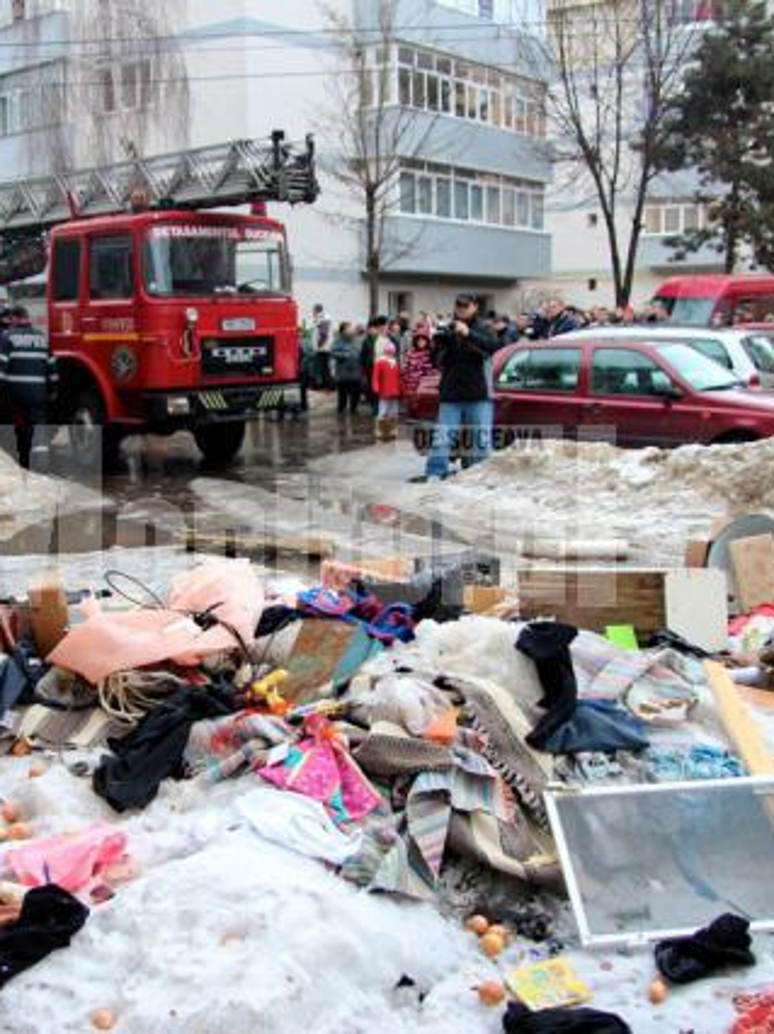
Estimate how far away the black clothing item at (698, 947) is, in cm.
352.0
